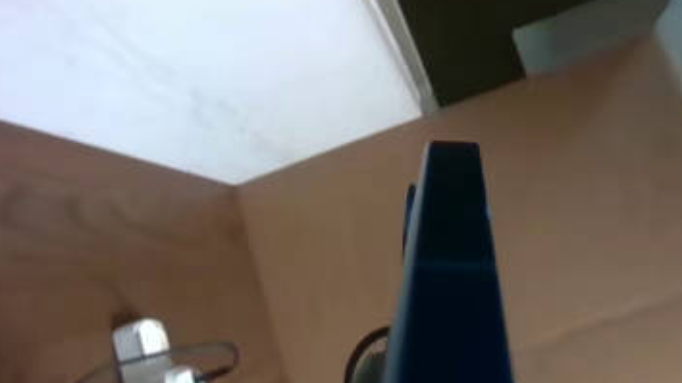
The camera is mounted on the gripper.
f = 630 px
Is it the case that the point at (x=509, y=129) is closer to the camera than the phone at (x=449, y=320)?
No
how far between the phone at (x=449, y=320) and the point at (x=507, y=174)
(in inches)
Around 37.4 in, point to point.
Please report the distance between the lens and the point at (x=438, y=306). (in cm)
About 7.6 cm from the camera.
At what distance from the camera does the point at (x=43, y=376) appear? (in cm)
The camera is 57.5 cm from the point at (x=43, y=376).
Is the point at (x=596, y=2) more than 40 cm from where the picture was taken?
Yes
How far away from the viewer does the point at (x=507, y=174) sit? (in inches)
Roughly 38.9 in from the viewpoint.
